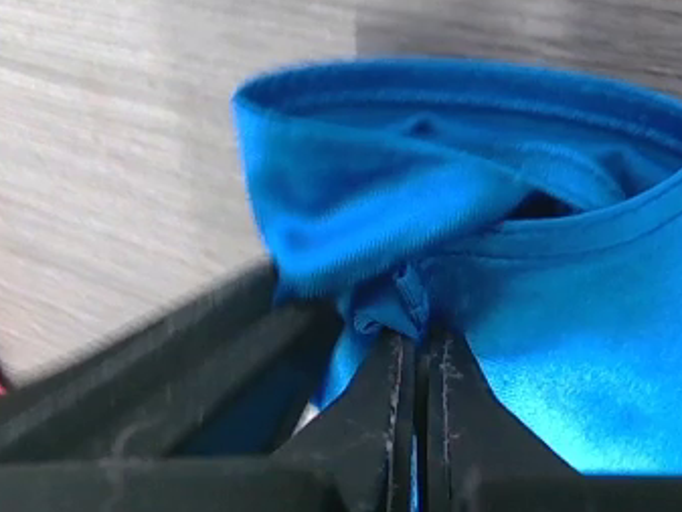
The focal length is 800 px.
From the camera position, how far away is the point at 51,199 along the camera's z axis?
23.5cm

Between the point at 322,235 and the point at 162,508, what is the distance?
3.86 inches

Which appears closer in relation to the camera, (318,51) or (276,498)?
(276,498)

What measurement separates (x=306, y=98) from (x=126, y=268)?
4.40 inches

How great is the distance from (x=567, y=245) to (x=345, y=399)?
0.142 feet

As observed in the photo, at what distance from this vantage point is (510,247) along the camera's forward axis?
0.408ft

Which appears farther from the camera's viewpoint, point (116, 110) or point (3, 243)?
point (3, 243)

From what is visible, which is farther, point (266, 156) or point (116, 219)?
point (116, 219)

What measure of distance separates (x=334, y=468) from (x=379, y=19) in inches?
3.50

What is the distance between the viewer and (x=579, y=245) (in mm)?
121

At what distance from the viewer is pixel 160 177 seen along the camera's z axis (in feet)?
0.664

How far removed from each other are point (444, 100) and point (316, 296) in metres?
0.039

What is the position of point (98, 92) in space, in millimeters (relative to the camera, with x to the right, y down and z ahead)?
(-58, -40, 200)

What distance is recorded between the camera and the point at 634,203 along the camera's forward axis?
116 millimetres

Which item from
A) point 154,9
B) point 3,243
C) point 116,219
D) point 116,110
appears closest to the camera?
point 154,9

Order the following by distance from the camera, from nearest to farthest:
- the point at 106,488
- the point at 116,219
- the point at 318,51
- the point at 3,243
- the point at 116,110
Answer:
the point at 106,488 → the point at 318,51 → the point at 116,110 → the point at 116,219 → the point at 3,243

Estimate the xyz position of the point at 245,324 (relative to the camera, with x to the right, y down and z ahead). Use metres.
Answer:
(-0.015, 0.011, 0.131)

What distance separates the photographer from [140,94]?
19.1cm

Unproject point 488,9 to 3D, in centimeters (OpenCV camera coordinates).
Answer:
(2.5, -4.1, 13.0)

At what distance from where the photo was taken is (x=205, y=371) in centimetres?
12.0

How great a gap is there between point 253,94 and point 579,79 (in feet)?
0.176

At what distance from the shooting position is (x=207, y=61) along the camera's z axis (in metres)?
0.174

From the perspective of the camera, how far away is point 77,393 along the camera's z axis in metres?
0.113
